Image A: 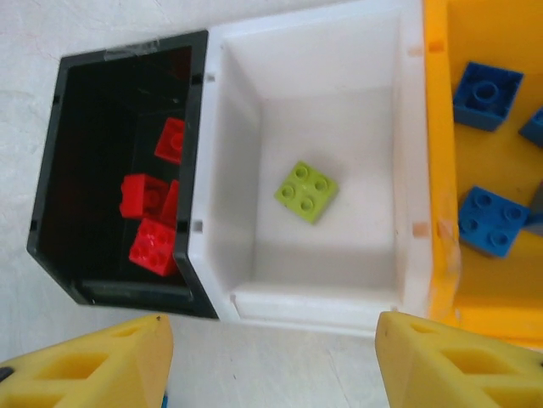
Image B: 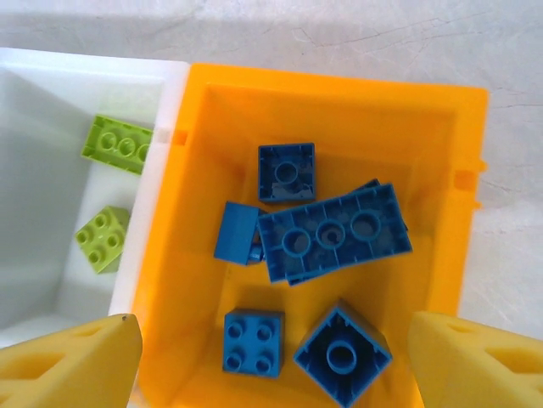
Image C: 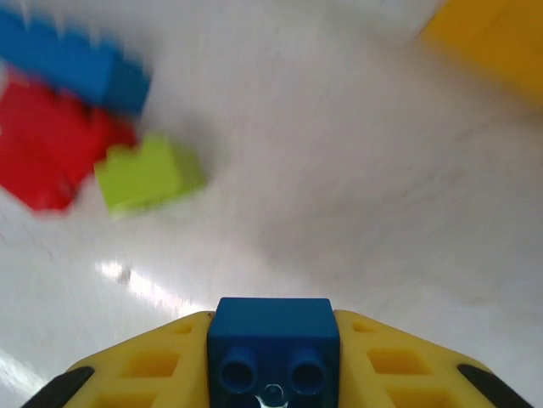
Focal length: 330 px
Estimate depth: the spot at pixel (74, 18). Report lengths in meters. 0.157
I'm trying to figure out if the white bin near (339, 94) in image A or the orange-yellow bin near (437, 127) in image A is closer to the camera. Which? orange-yellow bin
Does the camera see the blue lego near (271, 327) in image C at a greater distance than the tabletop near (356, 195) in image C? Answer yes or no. no
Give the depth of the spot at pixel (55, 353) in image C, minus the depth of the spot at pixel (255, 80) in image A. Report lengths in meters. -0.076
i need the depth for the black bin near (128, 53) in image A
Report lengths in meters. 0.223
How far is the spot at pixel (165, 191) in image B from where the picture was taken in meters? 0.141
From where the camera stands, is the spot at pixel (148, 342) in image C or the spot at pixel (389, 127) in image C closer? spot at pixel (148, 342) in image C
